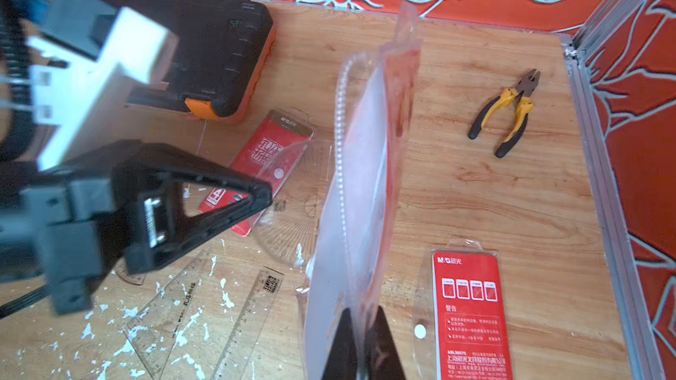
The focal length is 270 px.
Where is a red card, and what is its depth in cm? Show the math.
Location: (473, 352)
Opposite edges: (436, 337), (506, 330)
Apparent size = √((506 - 436)² + (337 - 330)²) = 70 px
Physical size ≈ 7.8 cm
Depth = focal length · physical size / apparent size = 270 · 7.8 / 70 = 30.1 cm
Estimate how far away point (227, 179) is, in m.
0.179
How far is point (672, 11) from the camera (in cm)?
35.6
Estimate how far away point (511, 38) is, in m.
0.488
